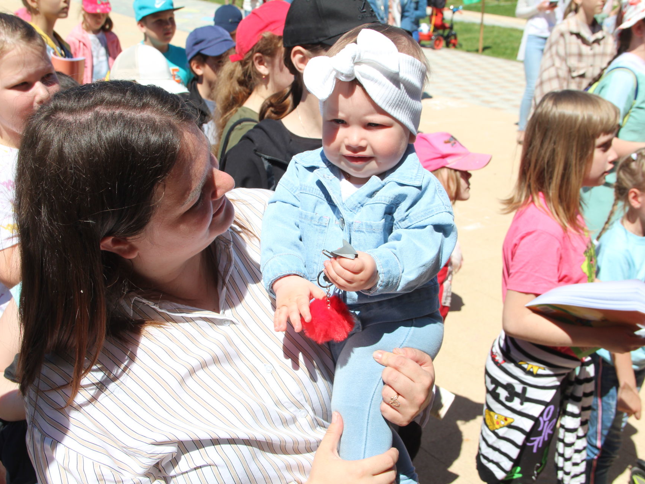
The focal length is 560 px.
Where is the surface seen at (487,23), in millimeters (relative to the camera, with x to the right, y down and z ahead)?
(5986, -7924, 20306)

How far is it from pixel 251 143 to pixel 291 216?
0.81 m

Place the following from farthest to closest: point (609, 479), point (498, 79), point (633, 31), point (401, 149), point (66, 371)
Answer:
point (498, 79) > point (633, 31) > point (609, 479) > point (401, 149) > point (66, 371)

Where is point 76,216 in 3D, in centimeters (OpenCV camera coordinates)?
(-59, -6, 135)

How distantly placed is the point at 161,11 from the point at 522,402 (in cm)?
482

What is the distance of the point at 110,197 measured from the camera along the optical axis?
4.45 ft

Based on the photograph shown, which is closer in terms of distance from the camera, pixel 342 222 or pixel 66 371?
pixel 66 371

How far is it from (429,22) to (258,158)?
1621 centimetres

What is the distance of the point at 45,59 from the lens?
2.34 m

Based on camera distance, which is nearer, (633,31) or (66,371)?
(66,371)

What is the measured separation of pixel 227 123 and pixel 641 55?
2.73m

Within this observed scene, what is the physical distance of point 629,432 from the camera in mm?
3347

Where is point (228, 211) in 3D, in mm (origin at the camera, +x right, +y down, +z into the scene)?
(-263, -85, 1572)

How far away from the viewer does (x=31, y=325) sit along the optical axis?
4.62 ft

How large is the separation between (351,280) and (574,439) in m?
1.83

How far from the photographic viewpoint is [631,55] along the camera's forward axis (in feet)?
12.0

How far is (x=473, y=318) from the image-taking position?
14.5 feet

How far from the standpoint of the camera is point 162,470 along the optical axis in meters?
1.38

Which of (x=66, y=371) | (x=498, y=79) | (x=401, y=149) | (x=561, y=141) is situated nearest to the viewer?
(x=66, y=371)

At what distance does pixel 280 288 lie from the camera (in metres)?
1.54

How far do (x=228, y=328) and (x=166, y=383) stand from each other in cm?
23

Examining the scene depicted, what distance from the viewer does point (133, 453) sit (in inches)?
52.9

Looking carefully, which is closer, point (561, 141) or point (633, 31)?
point (561, 141)
